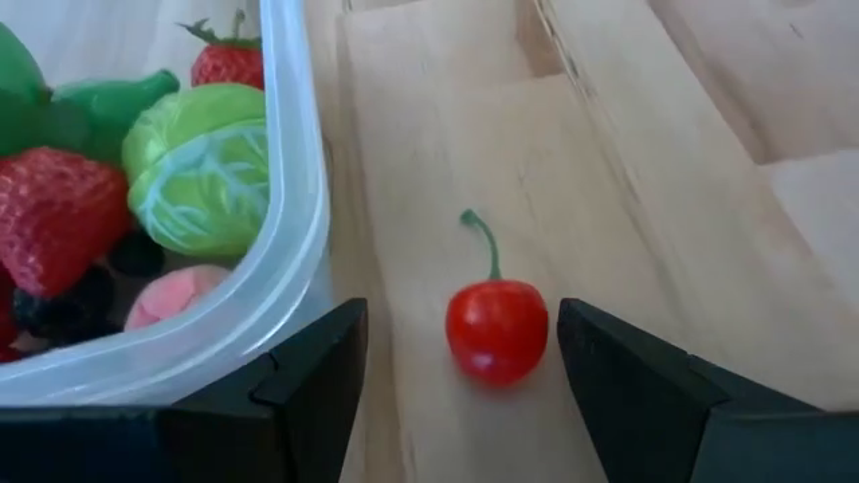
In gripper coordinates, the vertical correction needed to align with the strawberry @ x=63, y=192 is 3 centimeters up.
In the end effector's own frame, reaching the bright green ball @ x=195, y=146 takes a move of 7 centimeters left, 4 centimeters up and 1 centimeter forward.
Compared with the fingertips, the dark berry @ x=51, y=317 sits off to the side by 11 centimeters left.
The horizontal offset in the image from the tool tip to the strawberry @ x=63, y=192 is 10 centimeters left.
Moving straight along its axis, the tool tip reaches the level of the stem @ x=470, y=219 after 4 centimeters.
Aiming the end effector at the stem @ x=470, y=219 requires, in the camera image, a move up.
